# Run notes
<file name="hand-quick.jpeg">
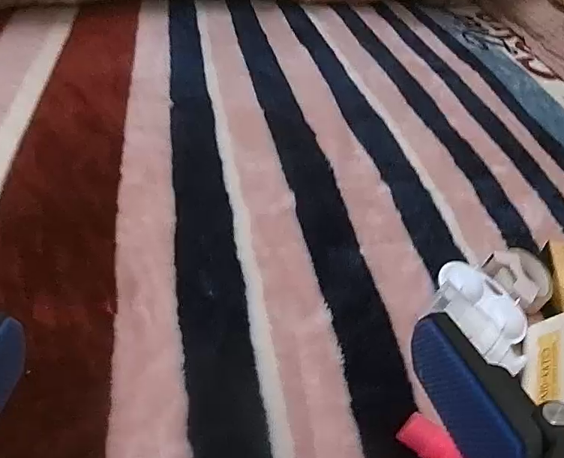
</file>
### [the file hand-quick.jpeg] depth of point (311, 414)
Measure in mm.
188

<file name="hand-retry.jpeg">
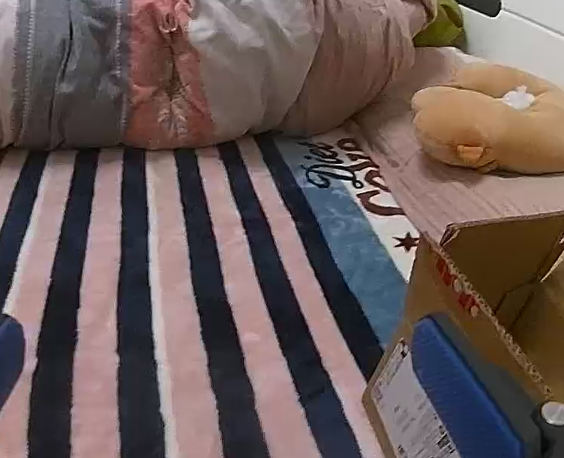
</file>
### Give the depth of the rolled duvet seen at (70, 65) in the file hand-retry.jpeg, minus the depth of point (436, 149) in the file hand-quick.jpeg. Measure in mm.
155

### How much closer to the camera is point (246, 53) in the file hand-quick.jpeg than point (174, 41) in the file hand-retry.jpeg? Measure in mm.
140

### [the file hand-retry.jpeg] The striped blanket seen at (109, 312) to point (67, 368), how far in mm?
72

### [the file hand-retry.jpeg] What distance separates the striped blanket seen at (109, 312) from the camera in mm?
388

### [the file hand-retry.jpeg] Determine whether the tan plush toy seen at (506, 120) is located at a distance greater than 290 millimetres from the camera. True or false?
True.

